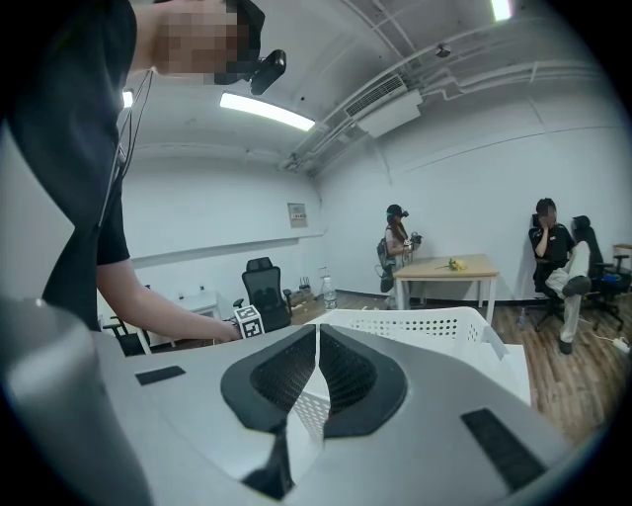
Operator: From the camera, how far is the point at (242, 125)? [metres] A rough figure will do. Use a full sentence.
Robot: The point at (242, 125) is at a depth of 1.84 m.
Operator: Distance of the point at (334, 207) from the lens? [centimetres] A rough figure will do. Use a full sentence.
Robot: The point at (334, 207) appears at a camera distance of 325 cm.
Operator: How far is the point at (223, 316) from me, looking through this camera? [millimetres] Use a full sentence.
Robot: The estimated depth of the point at (223, 316) from the camera is 2183 mm.
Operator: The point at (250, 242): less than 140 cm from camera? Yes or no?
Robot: No.
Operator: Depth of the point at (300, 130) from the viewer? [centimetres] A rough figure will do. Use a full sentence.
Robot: In camera coordinates, the point at (300, 130) has a depth of 228 cm.
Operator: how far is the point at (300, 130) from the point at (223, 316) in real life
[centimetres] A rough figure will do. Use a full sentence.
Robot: The actual distance between the point at (223, 316) and the point at (300, 130) is close to 355 cm.
